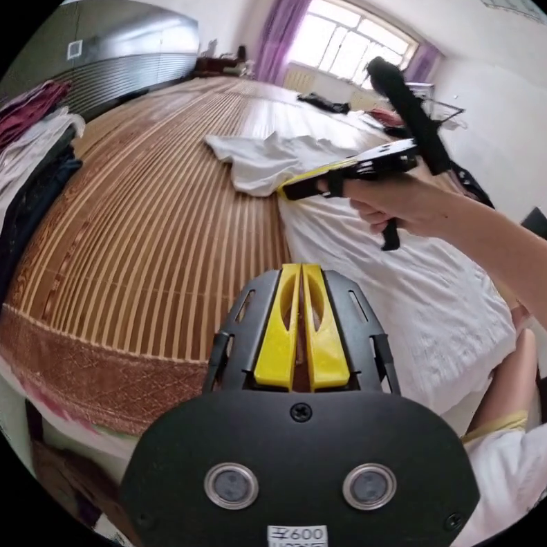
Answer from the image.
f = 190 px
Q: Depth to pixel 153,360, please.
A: Its depth is about 133 millimetres.
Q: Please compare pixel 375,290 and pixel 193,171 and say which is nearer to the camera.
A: pixel 375,290
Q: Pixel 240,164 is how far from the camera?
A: Roughly 286 millimetres.
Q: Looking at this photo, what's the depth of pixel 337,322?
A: I'd estimate 80 millimetres.
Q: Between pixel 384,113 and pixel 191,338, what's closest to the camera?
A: Pretty sure it's pixel 191,338.
